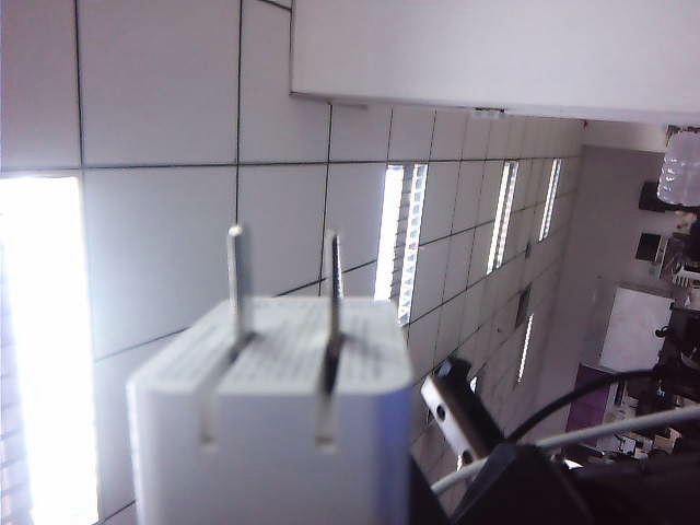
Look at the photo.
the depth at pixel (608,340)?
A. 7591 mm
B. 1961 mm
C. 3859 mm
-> A. 7591 mm
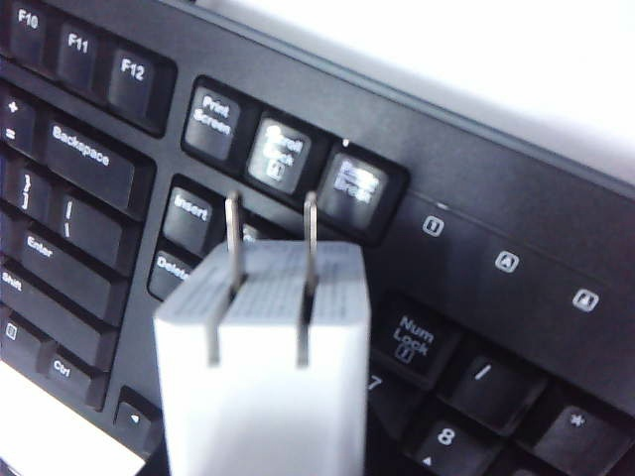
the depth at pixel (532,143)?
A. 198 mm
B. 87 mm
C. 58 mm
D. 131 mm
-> B. 87 mm
